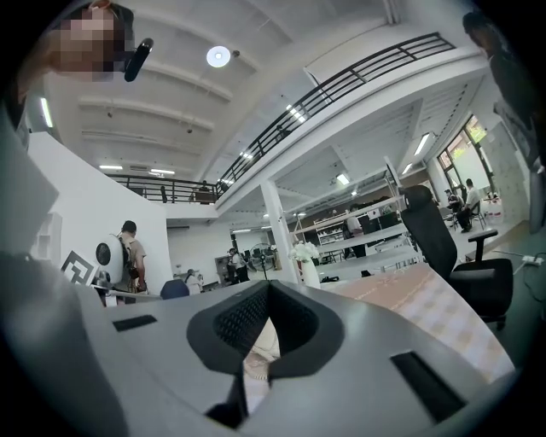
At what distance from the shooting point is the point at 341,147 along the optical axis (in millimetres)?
2297

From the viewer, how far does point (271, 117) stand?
4.85 metres

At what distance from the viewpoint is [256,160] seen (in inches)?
128.72

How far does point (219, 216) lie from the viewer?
4240 mm

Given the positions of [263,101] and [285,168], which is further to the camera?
[263,101]

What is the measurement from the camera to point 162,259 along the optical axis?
1666 mm

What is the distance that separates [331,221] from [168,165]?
8.35 m

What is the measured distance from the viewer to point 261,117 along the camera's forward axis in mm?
4779

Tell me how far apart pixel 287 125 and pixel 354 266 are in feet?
11.12

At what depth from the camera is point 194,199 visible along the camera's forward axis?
4183mm

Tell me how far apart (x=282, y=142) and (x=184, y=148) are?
5.56 metres

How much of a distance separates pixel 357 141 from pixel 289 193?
95.74 inches

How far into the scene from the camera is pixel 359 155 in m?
2.65

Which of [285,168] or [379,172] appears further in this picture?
[285,168]

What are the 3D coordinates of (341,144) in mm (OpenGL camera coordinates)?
(1409, 1488, -2228)

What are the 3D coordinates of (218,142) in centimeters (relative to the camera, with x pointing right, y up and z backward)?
(-211.0, 296.7, -447.2)

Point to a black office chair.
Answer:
(436, 239)

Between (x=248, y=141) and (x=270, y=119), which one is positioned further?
(x=248, y=141)
